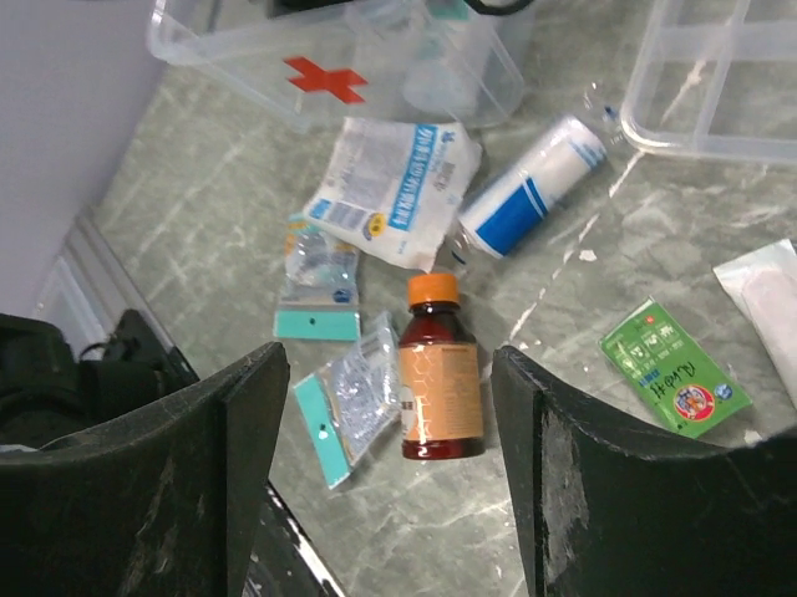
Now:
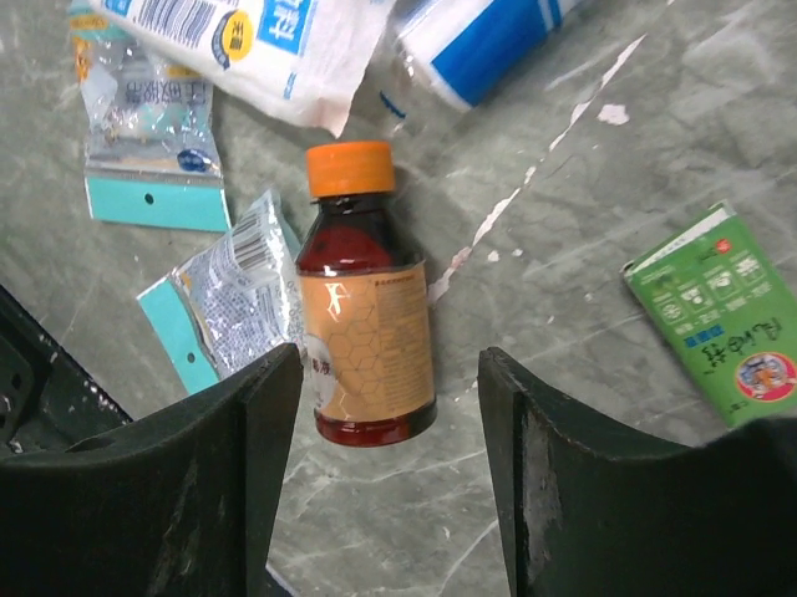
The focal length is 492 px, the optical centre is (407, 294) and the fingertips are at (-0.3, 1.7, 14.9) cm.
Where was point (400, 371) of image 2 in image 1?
[456, 407]
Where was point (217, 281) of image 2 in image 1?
[347, 368]
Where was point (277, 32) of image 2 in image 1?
[397, 221]
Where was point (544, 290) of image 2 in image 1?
[557, 366]
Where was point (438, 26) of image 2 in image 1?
[479, 214]
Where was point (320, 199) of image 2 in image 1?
[413, 306]
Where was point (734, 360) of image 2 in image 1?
[670, 392]
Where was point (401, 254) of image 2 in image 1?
[460, 336]
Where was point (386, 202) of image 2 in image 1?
[454, 310]
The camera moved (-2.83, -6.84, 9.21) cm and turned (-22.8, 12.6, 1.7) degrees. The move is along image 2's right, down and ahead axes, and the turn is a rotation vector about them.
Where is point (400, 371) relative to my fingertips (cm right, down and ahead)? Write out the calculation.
Same point in image 1: (456, 407)
Lens distortion: small
Corrected for the turn = (456, 407) rotated by (22.8, -12.6, -1.7) degrees = (346, 208)
Shift in y = 208 - 371 = -163 px
Pixels from centre = 208 - 294 = -86 px
Depth = (focal length · move down - pixels from centre · move ahead) / shift = (492 · (-6.84) - (-86) · 9.21) / (-163) = (-3365.28 - (-792.06)) / (-163) = -2573.22 / (-163) = 15.8 cm
Right of the camera = (x - centre x) · depth / focal length = (400 - 407) · 15.8 / 492 = -0.2 cm
Down from the camera = (y - centre y) · depth / focal length = (371 - 294) · 15.8 / 492 = 2.5 cm
From the fingertips = (right, down, depth) - fingertips = (-0.2, 2.5, 15.8) - (-0.3, 1.7, 14.9) = (0.1, 0.8, 0.9) cm
Between the fingers? maybe
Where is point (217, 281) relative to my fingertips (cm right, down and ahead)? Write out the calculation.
Same point in image 1: (347, 368)
Lens distortion: small
Corrected for the turn = (347, 368) rotated by (22.8, -12.6, -1.7) degrees = (228, 171)
Shift in y = 171 - 281 = -110 px
Pixels from centre = 171 - 294 = -123 px
Depth = (focal length · move down - pixels from centre · move ahead) / shift = (492 · (-6.84) - (-123) · 9.21) / (-110) = (-3365.28 - (-1132.83)) / (-110) = -2232.45 / (-110) = 20.3 cm
Right of the camera = (x - centre x) · depth / focal length = (217 - 407) · 20.3 / 492 = -7.8 cm
Down from the camera = (y - centre y) · depth / focal length = (281 - 294) · 20.3 / 492 = -0.5 cm
From the fingertips = (right, down, depth) - fingertips = (-7.8, -0.5, 20.3) - (-0.3, 1.7, 14.9) = (-7.5, -2.2, 5.4) cm
Between the fingers? no
